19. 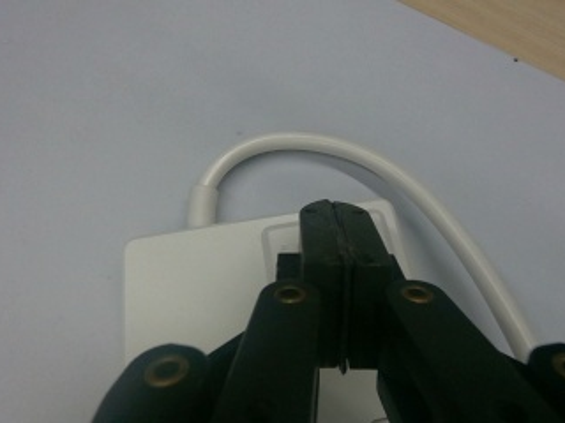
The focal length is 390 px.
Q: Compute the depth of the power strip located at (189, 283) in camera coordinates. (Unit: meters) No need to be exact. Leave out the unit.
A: 0.11
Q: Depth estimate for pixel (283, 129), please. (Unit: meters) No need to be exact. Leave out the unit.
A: 0.16
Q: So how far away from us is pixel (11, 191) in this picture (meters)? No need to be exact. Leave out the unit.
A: 0.15
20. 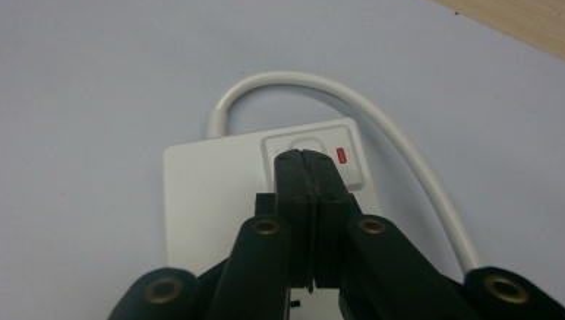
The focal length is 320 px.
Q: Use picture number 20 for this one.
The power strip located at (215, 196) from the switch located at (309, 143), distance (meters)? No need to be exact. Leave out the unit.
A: 0.04
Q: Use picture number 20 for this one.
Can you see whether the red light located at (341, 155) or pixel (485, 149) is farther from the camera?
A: pixel (485, 149)
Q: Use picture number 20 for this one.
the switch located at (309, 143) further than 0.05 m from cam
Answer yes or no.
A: yes
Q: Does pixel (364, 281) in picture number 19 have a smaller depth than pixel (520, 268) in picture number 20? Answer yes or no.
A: yes
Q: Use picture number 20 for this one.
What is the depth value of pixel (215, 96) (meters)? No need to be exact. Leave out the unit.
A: 0.17
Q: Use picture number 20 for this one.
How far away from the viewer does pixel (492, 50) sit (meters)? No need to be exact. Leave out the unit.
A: 0.18
